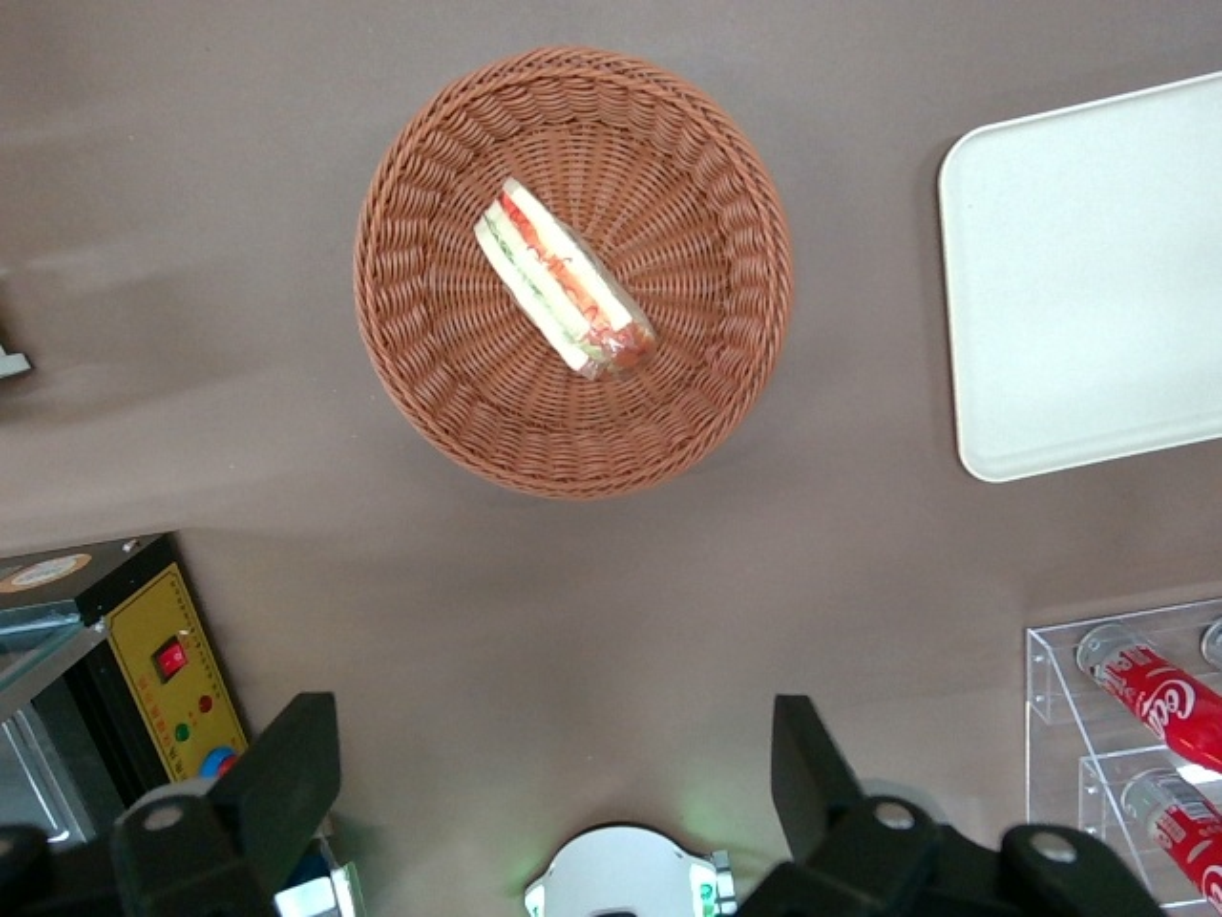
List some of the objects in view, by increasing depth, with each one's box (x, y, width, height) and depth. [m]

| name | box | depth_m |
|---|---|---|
| wrapped sandwich | [475, 178, 182, 200] | 0.433 |
| black and yellow machine | [0, 535, 246, 309] | 0.508 |
| brown wicker basket | [355, 48, 437, 451] | 0.513 |
| red coca-cola bottle | [1077, 625, 145, 147] | 0.534 |
| white tray | [939, 73, 283, 408] | 0.537 |
| clear acrylic rack | [1025, 600, 197, 317] | 0.676 |

